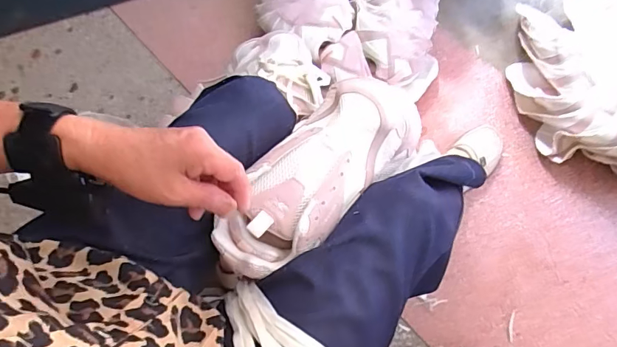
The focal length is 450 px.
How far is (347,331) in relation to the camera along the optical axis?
391 mm

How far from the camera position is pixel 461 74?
0.94m

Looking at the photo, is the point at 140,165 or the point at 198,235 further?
the point at 198,235

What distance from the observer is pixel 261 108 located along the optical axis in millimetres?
471

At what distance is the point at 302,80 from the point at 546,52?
50.1cm

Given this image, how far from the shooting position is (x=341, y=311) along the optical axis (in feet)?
1.28

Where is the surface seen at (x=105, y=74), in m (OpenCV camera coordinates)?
(-0.455, -0.223, 1.008)

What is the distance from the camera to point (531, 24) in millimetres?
877

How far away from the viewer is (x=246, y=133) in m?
0.46

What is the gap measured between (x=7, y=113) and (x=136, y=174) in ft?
0.30

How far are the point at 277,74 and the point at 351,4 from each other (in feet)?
1.18

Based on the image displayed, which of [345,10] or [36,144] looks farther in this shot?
[345,10]

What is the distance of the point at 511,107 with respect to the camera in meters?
0.91

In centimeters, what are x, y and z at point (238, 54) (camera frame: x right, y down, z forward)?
(-11.9, -20.2, 75.9)

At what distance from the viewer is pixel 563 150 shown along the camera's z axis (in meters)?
0.83

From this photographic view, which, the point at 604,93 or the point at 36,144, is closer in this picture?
the point at 36,144

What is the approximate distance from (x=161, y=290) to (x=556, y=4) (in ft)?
3.47

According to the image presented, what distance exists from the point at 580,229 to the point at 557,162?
13.4cm

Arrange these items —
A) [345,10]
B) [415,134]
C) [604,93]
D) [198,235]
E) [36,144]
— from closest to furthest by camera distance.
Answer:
[36,144], [198,235], [415,134], [604,93], [345,10]

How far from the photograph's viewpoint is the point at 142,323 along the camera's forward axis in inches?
12.48

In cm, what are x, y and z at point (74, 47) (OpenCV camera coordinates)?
(-53.2, -28.7, 102.3)

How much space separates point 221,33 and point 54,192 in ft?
2.40

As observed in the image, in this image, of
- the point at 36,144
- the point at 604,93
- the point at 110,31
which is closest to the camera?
the point at 36,144
